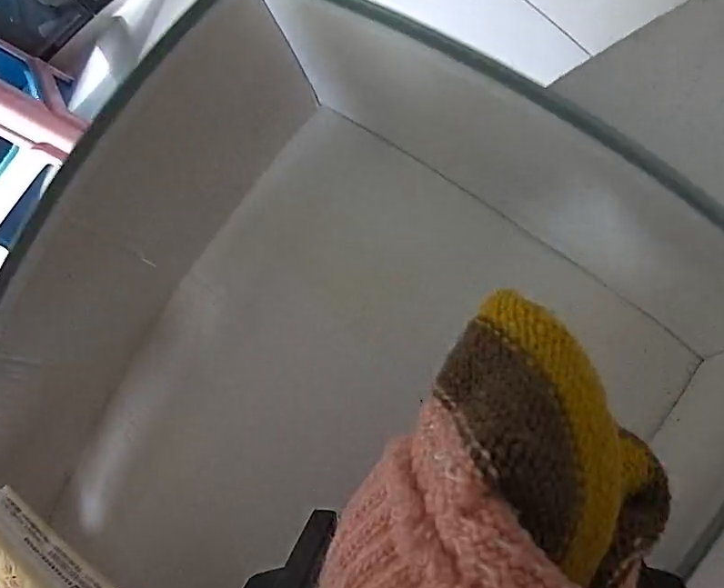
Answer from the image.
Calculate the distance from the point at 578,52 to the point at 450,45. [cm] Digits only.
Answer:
82.4
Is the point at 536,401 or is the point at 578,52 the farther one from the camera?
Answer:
point at 578,52
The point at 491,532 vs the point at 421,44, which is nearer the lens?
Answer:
point at 491,532
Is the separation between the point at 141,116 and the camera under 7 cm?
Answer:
no
